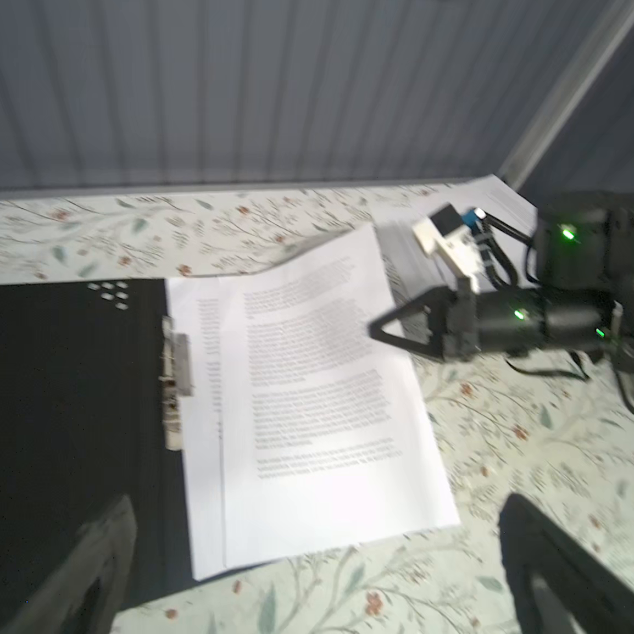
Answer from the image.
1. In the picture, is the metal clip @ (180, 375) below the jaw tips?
no
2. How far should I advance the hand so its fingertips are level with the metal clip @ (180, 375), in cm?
about 25.2cm
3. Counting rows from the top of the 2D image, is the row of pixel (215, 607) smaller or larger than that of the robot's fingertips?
larger
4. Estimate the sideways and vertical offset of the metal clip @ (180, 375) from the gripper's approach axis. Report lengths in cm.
13.6cm left, then 14.5cm down
